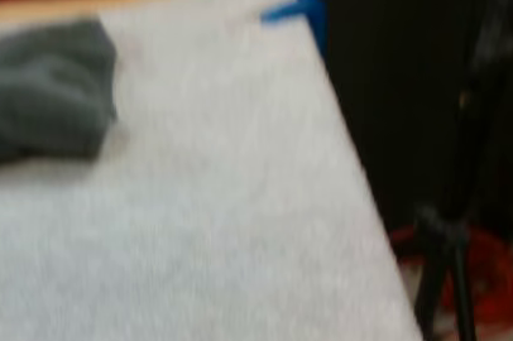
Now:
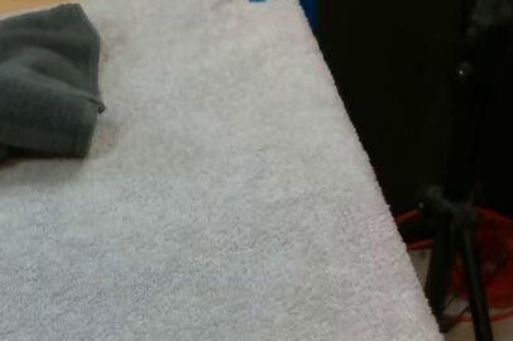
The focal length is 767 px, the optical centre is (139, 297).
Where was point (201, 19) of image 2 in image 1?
[214, 39]
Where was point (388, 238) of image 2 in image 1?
[380, 254]
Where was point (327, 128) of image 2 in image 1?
[328, 148]
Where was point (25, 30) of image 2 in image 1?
[47, 38]
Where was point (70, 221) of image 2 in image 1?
[78, 220]
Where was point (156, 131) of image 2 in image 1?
[165, 141]
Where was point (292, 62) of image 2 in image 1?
[298, 85]
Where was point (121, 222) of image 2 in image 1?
[127, 224]
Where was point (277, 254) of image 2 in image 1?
[274, 262]
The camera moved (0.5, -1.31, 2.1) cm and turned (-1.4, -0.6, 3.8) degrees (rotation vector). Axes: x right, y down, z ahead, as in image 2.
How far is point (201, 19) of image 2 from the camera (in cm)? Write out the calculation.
Same point in image 1: (214, 39)
Lens distortion: small
Without the rotation = (214, 39) rotated by (1.4, 0.6, -3.8) degrees = (205, 13)
Shift in y = 13 - 19 = -6 px, too small to triangulate
Depth by eye: about 61.1 cm
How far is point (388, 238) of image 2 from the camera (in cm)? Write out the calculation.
Same point in image 1: (380, 254)
Lens distortion: small
Without the rotation = (380, 254) rotated by (1.4, 0.6, -3.8) degrees = (385, 219)
Shift in y = 219 - 238 = -19 px
Pixels from centre = 219 - 297 = -78 px
Depth = (focal length * move down - pixels from centre * move ahead) / shift = (767 * (-1.31) - (-78) * 2.1) / (-19) = (-1004.77 - (-163.8)) / (-19) = -840.97 / (-19) = 44.3 cm
